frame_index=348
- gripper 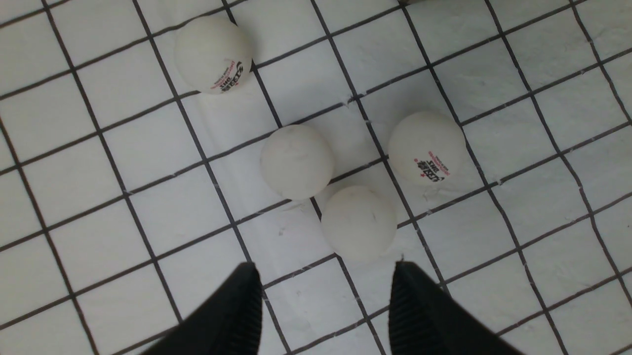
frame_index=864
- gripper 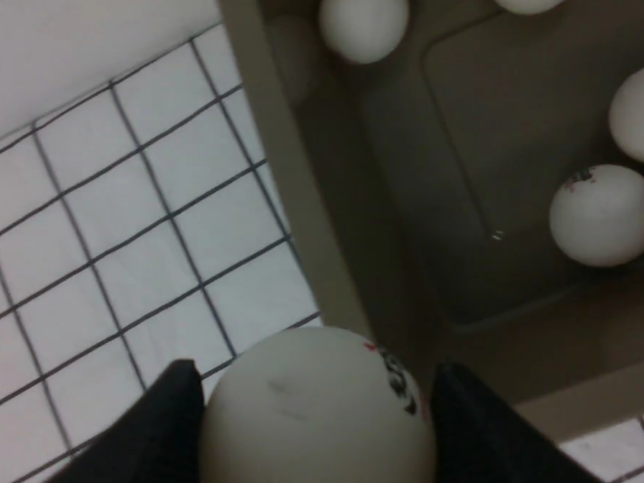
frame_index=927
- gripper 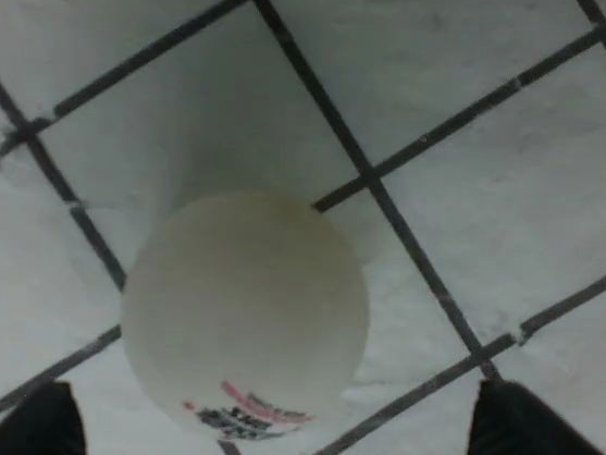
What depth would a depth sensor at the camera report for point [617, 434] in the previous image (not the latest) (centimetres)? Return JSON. {"estimate_cm": 27.7}
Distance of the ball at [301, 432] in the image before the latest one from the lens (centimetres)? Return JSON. {"estimate_cm": 9.1}
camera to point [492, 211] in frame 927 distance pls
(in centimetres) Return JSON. {"estimate_cm": 18.3}
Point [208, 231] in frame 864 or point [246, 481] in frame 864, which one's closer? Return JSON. {"estimate": "point [246, 481] in frame 864"}
